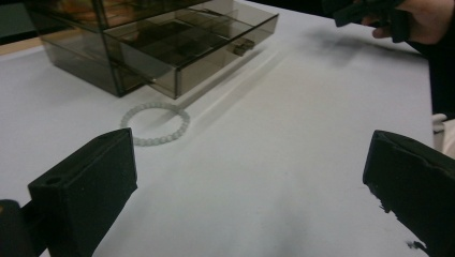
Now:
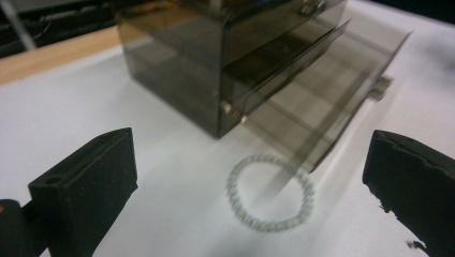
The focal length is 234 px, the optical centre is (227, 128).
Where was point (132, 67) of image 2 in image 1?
[52, 57]
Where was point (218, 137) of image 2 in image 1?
[120, 96]
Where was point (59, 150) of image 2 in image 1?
out of view
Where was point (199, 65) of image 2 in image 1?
[88, 32]
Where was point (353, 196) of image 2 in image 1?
[222, 122]
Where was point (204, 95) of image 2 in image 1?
[99, 58]
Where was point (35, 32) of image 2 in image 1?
out of view
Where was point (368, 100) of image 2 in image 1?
[255, 67]
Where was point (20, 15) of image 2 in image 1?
out of view
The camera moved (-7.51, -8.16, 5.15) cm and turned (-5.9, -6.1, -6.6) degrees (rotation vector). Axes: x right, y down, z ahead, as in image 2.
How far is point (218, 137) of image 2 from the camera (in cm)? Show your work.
In image 1: (120, 96)
Lens distortion: small
Corrected for the turn = (120, 96) rotated by (5.9, 6.1, 6.6) degrees = (152, 62)
Disparity in y = 62 - 137 = -75 px
Pixels from centre = 62 - 128 = -66 px
Depth = (focal length · move down - pixels from centre · move ahead) / disparity = (234 · (-8.16) - (-66) · 5.15) / (-75) = (-1909.44 - (-339.9)) / (-75) = -1569.54 / (-75) = 20.9 cm
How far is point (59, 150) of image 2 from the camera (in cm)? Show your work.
In image 1: out of view, so can't triangulate
Depth by eye ≈ 18.8 cm
